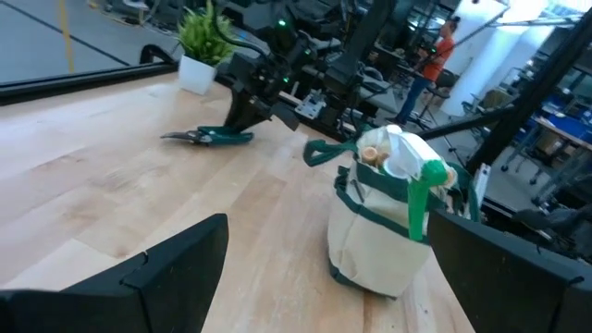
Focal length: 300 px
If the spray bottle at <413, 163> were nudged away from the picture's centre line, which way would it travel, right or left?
right

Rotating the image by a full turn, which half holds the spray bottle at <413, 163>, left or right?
right

